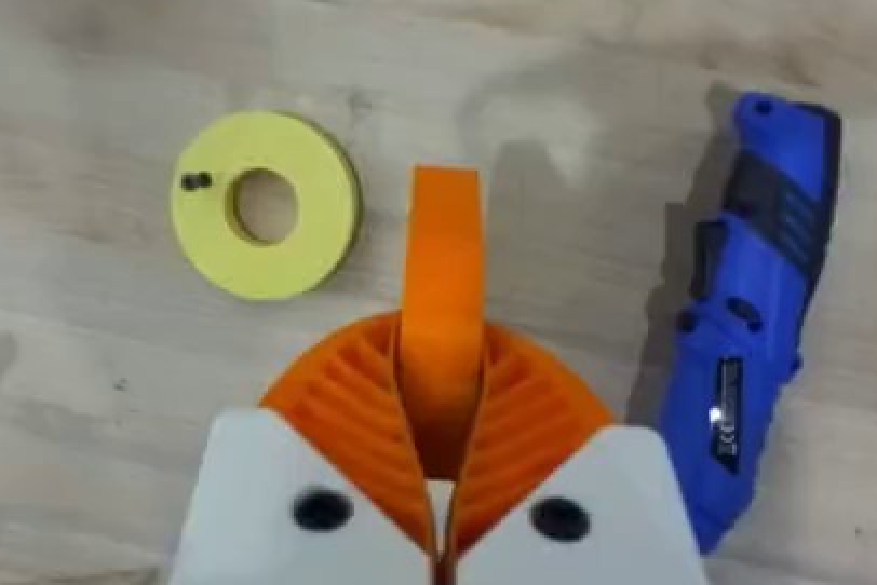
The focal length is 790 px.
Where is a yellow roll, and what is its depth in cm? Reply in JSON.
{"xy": [255, 139], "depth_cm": 37.3}
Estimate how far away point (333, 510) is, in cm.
14.3
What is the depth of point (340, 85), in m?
0.380
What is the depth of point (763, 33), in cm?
35.5
